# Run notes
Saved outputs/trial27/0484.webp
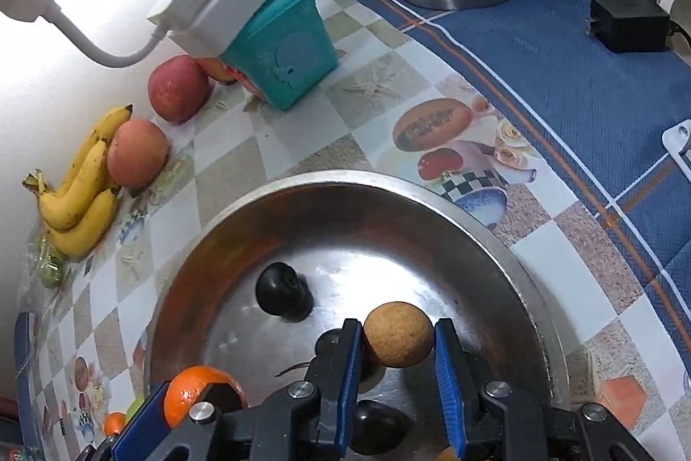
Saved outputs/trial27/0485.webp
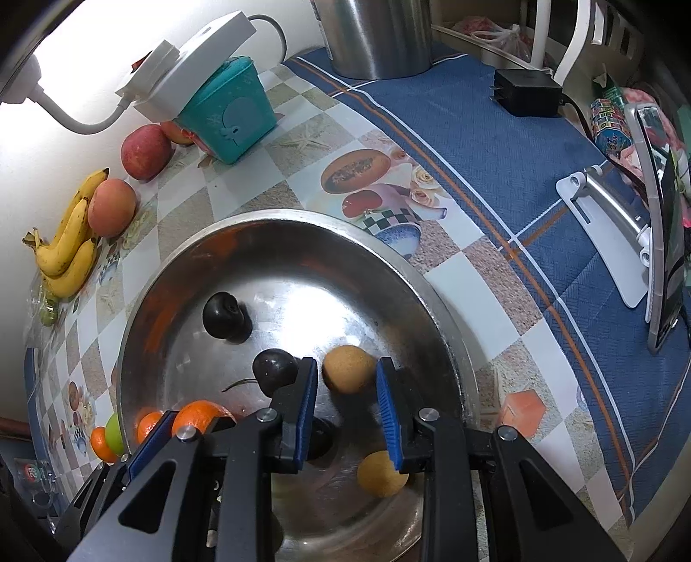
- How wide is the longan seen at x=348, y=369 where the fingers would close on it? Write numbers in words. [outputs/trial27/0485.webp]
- two centimetres
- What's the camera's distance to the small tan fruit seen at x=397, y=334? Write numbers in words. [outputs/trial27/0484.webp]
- eleven centimetres
